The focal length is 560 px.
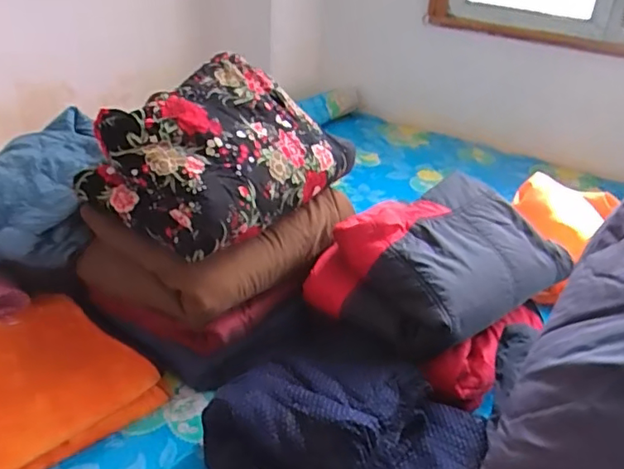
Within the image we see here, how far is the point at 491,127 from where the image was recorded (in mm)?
1970

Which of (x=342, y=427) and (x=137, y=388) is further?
(x=137, y=388)

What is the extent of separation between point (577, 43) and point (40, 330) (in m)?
1.427

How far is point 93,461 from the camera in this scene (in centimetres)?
75.7

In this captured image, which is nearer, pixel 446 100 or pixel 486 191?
pixel 486 191

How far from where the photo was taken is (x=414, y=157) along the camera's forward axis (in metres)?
1.667

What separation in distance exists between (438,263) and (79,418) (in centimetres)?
54.9

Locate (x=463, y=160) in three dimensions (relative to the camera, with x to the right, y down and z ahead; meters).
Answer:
(0.438, -0.215, 1.631)

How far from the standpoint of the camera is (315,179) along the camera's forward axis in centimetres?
89.0

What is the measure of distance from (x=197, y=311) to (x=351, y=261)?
0.243m

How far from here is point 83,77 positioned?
143.2cm

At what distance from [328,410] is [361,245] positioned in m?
0.255

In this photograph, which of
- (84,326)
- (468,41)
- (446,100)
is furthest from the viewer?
(446,100)

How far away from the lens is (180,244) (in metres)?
0.753

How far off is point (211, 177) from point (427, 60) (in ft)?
4.124

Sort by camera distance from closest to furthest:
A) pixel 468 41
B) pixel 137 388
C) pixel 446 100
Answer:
pixel 137 388 → pixel 468 41 → pixel 446 100

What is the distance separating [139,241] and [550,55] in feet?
4.547

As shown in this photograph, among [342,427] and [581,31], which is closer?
[342,427]

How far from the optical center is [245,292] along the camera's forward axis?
0.810 meters

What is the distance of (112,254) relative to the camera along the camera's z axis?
2.733 feet

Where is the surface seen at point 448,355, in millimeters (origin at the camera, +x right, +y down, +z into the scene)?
(194, 173, 803)

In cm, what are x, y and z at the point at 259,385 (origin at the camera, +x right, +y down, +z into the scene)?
(-7.0, 20.2, 75.3)

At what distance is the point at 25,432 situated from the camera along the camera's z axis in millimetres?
729
